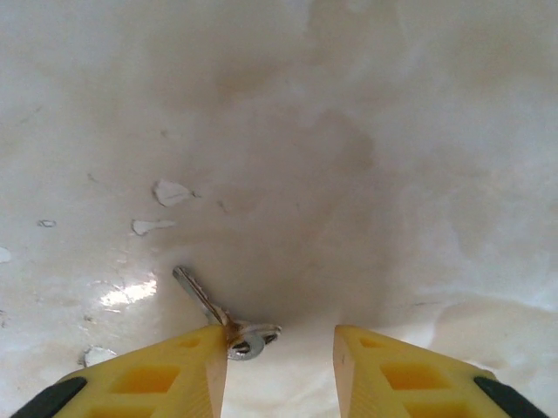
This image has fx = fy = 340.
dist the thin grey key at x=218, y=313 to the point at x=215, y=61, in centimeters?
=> around 6.4 cm
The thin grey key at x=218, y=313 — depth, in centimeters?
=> around 9.5 cm
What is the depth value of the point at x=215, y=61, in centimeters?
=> around 7.4 cm
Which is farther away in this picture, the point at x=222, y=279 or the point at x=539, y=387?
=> the point at x=539, y=387
